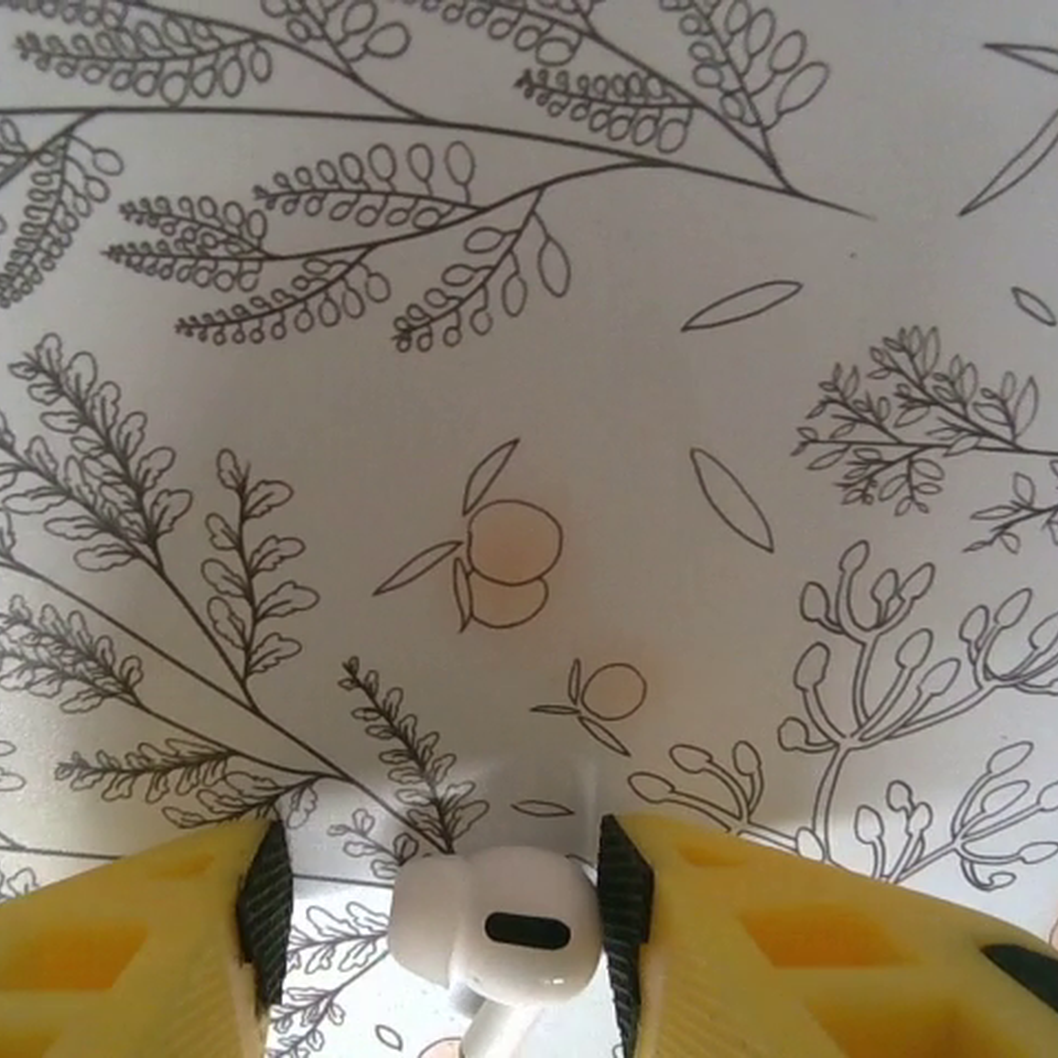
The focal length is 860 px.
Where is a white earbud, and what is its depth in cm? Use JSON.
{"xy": [497, 926], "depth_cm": 8.8}
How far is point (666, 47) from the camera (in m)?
0.07
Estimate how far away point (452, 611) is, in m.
0.09
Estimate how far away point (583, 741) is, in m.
0.09
